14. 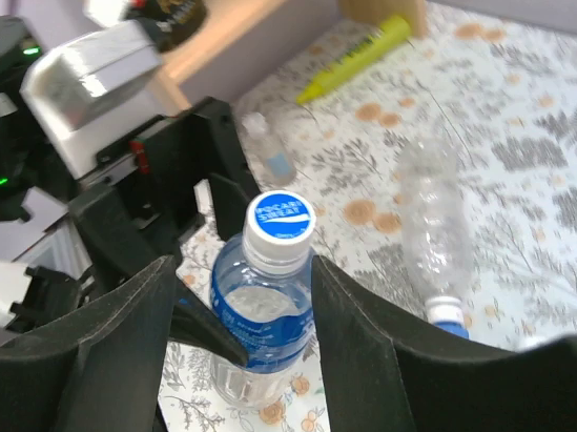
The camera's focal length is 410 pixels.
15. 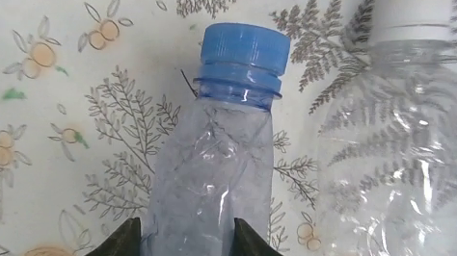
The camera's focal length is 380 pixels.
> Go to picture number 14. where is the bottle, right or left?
Right
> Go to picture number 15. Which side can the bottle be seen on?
Right
